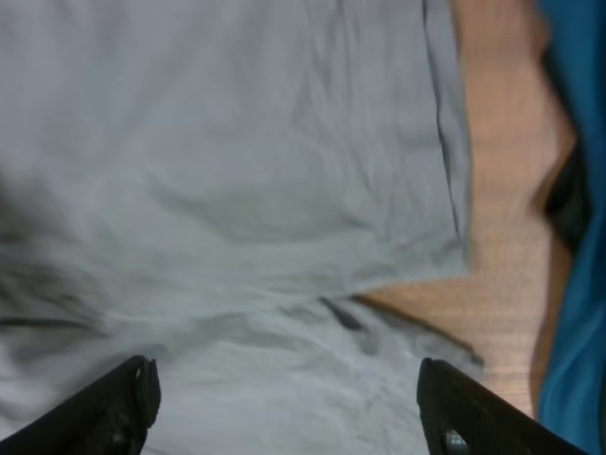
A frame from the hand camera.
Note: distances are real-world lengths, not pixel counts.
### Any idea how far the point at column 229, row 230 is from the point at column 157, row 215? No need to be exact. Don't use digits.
six centimetres

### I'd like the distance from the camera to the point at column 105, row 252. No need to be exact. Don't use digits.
thirty-three centimetres

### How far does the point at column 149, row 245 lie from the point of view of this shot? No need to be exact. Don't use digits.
thirty-three centimetres

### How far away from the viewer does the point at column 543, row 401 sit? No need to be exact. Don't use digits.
thirty-one centimetres

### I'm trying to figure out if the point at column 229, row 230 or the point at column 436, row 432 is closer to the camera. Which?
the point at column 436, row 432

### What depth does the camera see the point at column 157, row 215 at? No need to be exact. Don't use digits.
thirty-two centimetres

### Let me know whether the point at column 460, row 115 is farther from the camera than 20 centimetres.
yes

